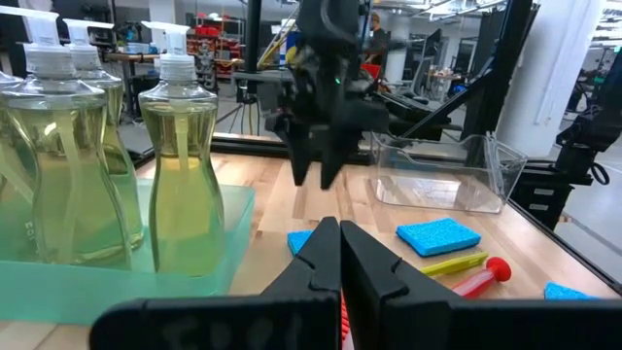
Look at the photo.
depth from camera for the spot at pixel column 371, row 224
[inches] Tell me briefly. Somewhere near 18.8 inches.
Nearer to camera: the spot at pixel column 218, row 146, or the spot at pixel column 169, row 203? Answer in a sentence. The spot at pixel column 169, row 203 is closer.
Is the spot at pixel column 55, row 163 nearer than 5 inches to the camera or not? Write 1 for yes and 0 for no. 0
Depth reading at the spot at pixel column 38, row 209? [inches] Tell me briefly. Somewhere near 10.1 inches.
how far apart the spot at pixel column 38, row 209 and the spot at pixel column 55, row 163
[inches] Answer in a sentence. They're about 1.7 inches apart.
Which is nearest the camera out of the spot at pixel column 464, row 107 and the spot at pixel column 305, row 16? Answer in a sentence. That would be the spot at pixel column 305, row 16.
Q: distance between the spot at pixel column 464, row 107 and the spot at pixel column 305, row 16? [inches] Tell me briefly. About 21.1 inches apart.
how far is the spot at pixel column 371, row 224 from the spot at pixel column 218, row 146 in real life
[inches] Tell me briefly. ~16.2 inches
